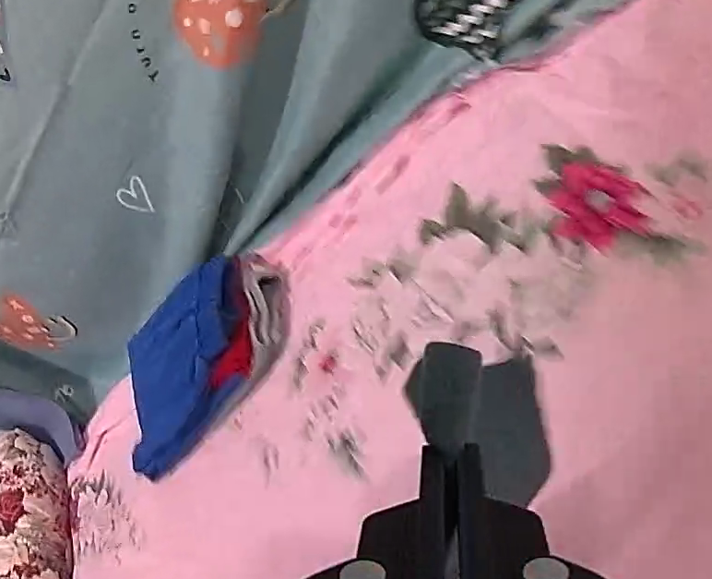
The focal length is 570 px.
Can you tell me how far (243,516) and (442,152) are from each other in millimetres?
377

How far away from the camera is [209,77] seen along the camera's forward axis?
1.713 feet

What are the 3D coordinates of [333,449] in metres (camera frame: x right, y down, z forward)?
(-0.020, 0.124, 0.431)

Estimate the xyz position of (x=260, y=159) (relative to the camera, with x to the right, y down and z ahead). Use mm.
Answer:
(-106, -140, 601)

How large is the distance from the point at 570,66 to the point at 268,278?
0.366 meters

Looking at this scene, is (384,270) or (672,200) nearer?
(672,200)

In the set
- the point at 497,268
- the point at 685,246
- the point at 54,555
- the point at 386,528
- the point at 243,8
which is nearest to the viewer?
the point at 386,528

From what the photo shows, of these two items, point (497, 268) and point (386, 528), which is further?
point (497, 268)

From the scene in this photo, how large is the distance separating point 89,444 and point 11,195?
43.7cm

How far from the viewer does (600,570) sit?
23.5 cm

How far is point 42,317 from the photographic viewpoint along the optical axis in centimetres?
77.1

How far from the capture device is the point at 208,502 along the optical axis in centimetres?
54.0

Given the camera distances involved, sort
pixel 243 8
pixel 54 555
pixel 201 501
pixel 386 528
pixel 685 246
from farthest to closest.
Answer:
pixel 54 555 → pixel 201 501 → pixel 243 8 → pixel 685 246 → pixel 386 528

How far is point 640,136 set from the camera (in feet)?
1.195

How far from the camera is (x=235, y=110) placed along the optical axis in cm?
54.6

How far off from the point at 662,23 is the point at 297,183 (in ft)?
1.327

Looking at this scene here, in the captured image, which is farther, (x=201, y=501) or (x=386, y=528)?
(x=201, y=501)

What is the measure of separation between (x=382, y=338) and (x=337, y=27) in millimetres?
293

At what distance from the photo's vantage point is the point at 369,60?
1.718 ft

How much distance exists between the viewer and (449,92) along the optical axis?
0.521 meters

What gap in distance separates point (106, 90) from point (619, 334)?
1.784ft

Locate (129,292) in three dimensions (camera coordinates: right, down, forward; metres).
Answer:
(-0.317, 0.000, 0.747)

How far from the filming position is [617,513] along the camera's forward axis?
0.245 meters
